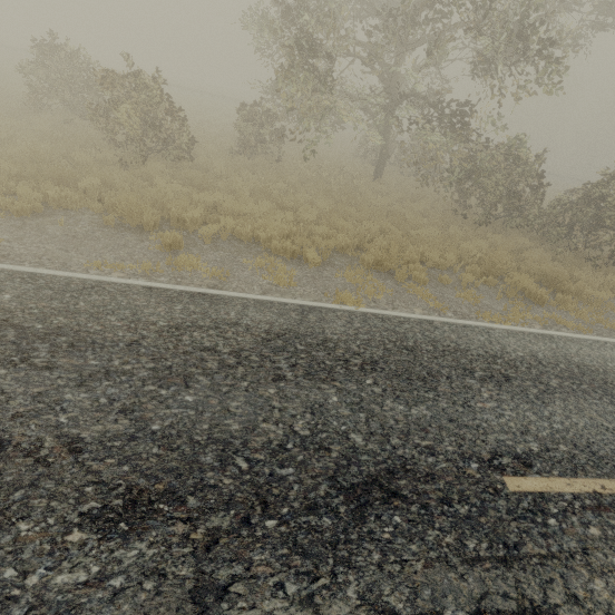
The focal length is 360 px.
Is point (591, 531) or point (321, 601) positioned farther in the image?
point (591, 531)

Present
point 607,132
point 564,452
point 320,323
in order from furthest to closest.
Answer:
1. point 607,132
2. point 320,323
3. point 564,452

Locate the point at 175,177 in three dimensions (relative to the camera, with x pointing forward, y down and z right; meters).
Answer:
(11.94, -4.27, -4.32)

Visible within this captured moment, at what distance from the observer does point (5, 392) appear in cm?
385

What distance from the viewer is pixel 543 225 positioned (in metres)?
13.9

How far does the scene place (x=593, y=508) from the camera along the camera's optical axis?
12.6ft

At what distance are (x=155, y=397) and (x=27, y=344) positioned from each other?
5.90ft

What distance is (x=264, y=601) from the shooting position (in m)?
2.71

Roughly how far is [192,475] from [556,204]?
15.5 metres

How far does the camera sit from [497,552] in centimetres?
329

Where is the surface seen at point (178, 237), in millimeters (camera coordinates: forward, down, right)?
(7766, -1490, -2738)

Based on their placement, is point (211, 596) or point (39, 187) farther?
point (39, 187)

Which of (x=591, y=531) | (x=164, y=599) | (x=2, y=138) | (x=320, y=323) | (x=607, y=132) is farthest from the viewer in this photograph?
(x=607, y=132)

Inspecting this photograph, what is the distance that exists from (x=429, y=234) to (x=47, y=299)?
10.6 meters

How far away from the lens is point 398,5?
55.4 feet

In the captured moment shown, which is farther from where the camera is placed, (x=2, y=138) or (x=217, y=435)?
(x=2, y=138)

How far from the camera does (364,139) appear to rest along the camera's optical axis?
21255 millimetres

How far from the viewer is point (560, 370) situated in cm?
622

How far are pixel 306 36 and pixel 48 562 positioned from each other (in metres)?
14.0

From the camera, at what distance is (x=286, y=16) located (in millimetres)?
12334

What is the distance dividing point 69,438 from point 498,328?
7367 mm

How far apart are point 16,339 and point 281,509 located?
3.84 m

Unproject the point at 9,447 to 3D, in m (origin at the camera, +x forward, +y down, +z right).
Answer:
(3.36, 1.27, -2.70)
